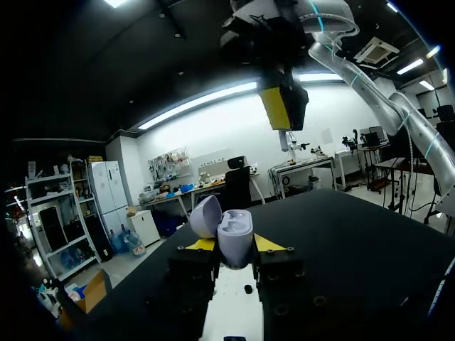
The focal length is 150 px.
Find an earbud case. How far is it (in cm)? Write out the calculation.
Location: (232, 228)
Endpoints: (201, 202), (249, 249)
Span in pixels = √((249 − 201)² + (249 − 202)²) = 67 px
Physical span ≈ 4.6 cm
Distance from the camera = focal length × physical span ÷ span in pixels = 150 × 4.6 ÷ 67 = 10.3 cm
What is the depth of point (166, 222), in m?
2.600
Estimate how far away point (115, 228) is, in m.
2.183
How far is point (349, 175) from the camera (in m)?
2.907
